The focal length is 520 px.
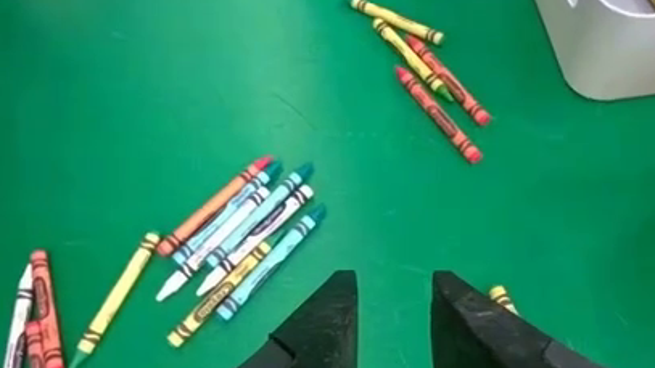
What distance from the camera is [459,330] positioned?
0.270ft

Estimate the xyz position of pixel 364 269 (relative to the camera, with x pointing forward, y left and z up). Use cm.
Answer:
(30.4, -2.2, -5.0)

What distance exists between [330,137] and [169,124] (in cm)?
11.6

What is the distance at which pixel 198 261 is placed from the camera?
0.315m

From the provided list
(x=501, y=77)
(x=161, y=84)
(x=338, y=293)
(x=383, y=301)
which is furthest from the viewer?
(x=161, y=84)

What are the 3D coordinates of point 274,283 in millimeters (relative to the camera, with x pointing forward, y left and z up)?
(308, 31, -59)

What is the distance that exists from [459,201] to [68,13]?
1.177 feet

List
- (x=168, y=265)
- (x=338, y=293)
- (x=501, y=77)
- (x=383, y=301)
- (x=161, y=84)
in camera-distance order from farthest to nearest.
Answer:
(x=161, y=84)
(x=501, y=77)
(x=168, y=265)
(x=383, y=301)
(x=338, y=293)

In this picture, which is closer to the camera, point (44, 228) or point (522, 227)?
point (522, 227)

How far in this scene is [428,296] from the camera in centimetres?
29.0

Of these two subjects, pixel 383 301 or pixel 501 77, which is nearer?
pixel 383 301

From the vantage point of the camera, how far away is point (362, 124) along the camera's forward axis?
355 millimetres

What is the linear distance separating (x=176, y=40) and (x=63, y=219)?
160 millimetres

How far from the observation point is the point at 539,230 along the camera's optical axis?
11.83 inches

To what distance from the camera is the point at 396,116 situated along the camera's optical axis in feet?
1.163

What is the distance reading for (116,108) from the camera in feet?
1.288

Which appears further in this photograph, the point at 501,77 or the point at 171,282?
the point at 501,77

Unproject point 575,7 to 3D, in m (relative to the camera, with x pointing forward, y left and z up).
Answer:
(0.310, -0.148, 0.106)

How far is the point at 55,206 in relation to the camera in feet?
1.170

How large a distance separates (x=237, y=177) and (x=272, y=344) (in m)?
0.273

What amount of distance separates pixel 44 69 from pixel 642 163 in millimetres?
436

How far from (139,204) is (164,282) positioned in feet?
0.199

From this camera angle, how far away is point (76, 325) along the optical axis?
0.312m
